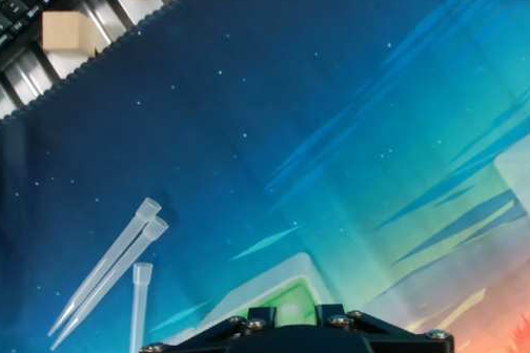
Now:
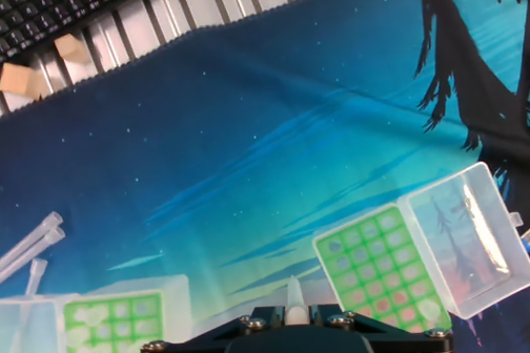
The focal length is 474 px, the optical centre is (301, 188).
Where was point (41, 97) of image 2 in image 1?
[97, 52]
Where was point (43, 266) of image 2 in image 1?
[148, 271]
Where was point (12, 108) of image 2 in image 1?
[63, 75]
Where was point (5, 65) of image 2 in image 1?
[45, 15]
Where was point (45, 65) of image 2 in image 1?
[94, 10]
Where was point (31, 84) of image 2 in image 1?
[82, 34]
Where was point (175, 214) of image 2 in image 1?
[303, 171]
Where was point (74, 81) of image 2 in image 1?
[135, 21]
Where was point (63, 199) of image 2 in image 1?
[156, 178]
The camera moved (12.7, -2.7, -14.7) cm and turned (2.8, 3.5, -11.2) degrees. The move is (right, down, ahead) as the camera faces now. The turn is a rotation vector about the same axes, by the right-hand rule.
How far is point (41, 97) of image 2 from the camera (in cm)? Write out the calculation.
Match in image 1: (97, 52)
Lens distortion: small
With the camera's turn undone = (97, 52) rotated by (-2.8, -3.5, 11.2) degrees = (94, 33)
Disparity in y = 33 - 97 = -64 px
Pixels from centre = 33 - 188 = -155 px
Depth = (focal length * move down - pixels from centre * move ahead) / disparity = (474 * (-2.7) - (-155) * (-14.7)) / (-64) = (-1279.8 - 2278.5) / (-64) = -3558.3 / (-64) = 55.6 cm
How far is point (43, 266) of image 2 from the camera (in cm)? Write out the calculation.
Match in image 1: (148, 271)
Lens distortion: small
With the camera's turn undone = (148, 271) rotated by (-2.8, -3.5, 11.2) degrees = (98, 262)
Disparity in x = 98 - 43 = 55 px
Pixels from centre = 98 - 301 = -203 px
Depth = (focal length * move right - pixels from centre * move ahead) / disparity = (474 * 12.7 - (-203) * (-14.7)) / 55 = (6019.8 - 2984.1) / 55 = 3035.7 / 55 = 55.2 cm
